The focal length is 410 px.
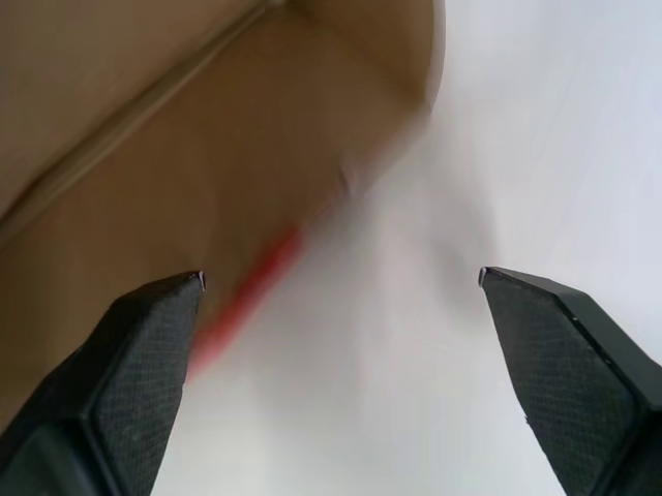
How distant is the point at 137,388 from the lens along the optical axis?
6.5 centimetres

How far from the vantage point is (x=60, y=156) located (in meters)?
0.128

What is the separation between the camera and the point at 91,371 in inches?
2.29

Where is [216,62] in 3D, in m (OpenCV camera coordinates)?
(-0.038, -0.066, 0.145)

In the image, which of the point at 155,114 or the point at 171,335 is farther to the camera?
the point at 155,114

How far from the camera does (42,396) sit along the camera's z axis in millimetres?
58

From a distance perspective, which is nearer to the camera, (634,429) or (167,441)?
(634,429)

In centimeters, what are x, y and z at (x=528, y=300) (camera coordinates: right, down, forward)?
(4.1, 1.1, 8.2)

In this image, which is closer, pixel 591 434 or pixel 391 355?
pixel 591 434

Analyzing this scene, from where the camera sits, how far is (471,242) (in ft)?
0.398

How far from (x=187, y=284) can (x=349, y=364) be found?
0.052 meters

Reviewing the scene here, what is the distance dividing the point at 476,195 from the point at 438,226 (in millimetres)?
15

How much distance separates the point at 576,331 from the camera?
2.61 inches

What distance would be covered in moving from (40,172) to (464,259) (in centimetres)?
13.4

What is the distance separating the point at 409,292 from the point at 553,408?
0.168 feet

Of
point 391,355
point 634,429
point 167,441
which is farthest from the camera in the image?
point 391,355

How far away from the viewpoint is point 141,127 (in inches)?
5.56

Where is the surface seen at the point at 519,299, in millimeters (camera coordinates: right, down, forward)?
(41, 11, 85)

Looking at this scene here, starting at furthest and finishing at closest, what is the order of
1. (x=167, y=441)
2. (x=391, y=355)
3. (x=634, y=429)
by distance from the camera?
(x=391, y=355) → (x=167, y=441) → (x=634, y=429)

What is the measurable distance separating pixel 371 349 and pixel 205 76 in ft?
0.358

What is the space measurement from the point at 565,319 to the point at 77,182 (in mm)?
138

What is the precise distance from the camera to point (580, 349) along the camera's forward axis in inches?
2.58

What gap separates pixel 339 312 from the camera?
0.117 metres
